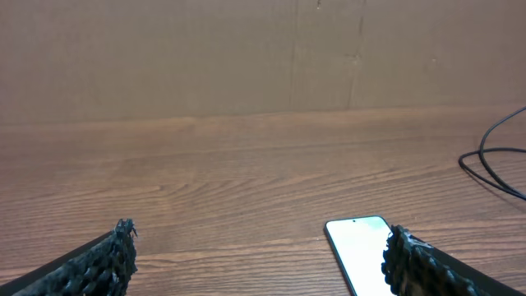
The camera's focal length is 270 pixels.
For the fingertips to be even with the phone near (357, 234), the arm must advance 6.3 inches.
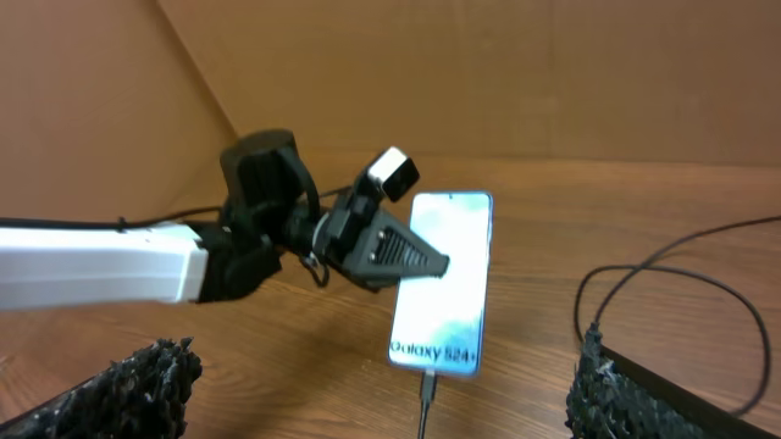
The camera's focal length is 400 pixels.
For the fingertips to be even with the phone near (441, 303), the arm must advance 7.4 inches.
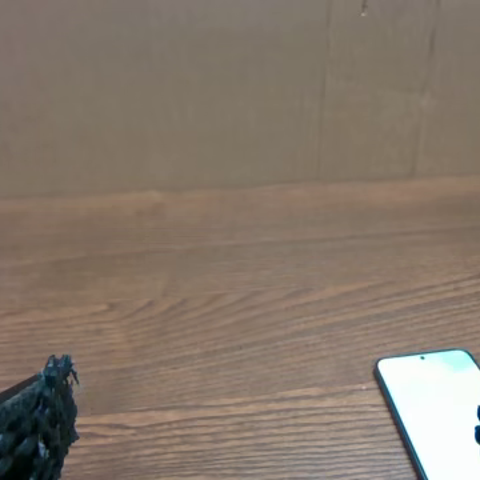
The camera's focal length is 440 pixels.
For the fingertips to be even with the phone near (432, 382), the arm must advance 6.4 inches.
